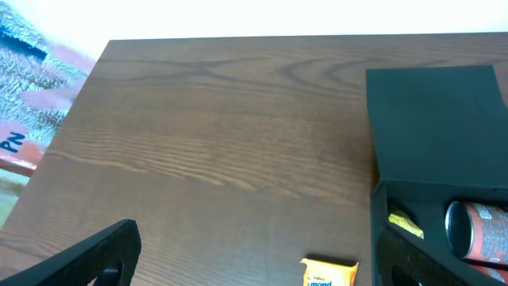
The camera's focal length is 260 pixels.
Rotating the image by a full turn, which half holds the container at [436, 119], right or left?
right
If the gripper must avoid moving toward the orange packet at [326, 272], should it shift left or right in the camera image?
left
